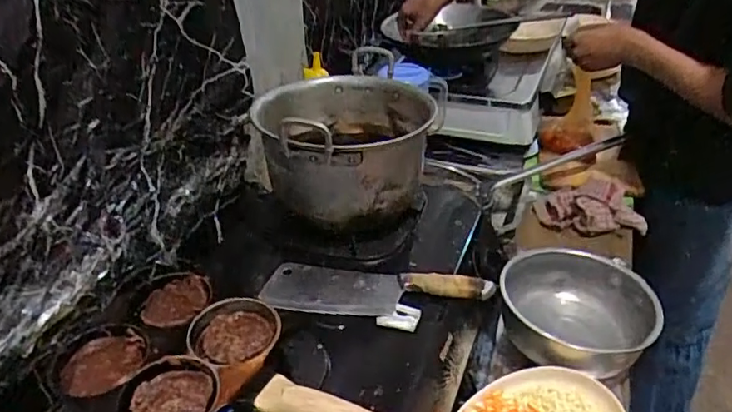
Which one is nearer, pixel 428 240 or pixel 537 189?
pixel 428 240

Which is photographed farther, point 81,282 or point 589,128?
point 589,128

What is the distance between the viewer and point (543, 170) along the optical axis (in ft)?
3.300

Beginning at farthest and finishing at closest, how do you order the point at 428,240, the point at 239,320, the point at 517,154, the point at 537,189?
the point at 517,154
the point at 537,189
the point at 428,240
the point at 239,320

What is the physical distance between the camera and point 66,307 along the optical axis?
0.595 metres

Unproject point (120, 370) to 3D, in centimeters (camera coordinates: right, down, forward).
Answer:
(-23.4, 15.7, 53.7)

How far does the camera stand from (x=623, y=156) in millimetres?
1038

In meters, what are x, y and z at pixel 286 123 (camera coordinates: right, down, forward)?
(-0.086, -0.089, 0.617)

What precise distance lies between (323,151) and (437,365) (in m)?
0.270

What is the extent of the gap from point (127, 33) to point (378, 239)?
1.230ft

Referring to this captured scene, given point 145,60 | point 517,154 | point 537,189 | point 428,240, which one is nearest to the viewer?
point 145,60

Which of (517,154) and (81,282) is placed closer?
(81,282)

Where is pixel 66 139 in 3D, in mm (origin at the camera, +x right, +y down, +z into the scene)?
(-302, -67, 572)

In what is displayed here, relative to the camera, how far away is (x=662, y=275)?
1.105m

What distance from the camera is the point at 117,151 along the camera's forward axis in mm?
632

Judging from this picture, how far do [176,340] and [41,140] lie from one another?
0.232m

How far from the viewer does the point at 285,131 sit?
0.625 metres

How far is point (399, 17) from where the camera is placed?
116.6 cm

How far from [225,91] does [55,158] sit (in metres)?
0.258

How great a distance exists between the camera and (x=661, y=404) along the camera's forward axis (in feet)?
3.967

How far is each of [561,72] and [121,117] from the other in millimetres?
1064

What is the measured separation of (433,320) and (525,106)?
0.582 meters

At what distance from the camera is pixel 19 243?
54.4 cm
